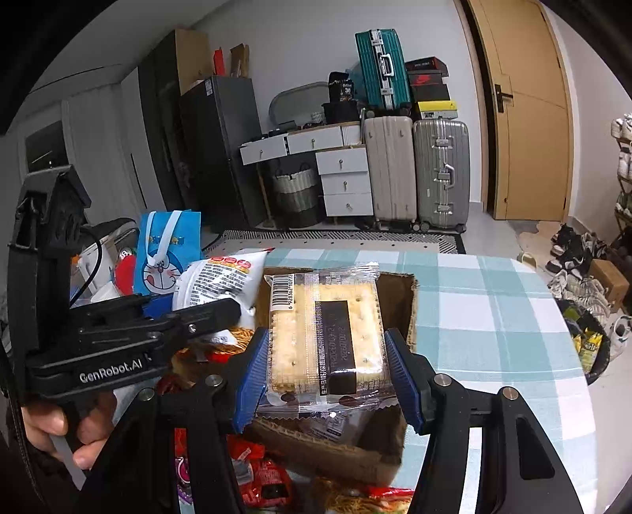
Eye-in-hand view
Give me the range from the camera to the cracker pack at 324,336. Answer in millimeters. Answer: About 121 millimeters
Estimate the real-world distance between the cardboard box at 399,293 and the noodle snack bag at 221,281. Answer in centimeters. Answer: About 16.4 centimeters
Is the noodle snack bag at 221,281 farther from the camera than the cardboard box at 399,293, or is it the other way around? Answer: The cardboard box
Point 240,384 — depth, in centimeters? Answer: About 7.3 centimeters
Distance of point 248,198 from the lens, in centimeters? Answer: About 219.0 centimeters
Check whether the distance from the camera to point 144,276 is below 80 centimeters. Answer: Yes
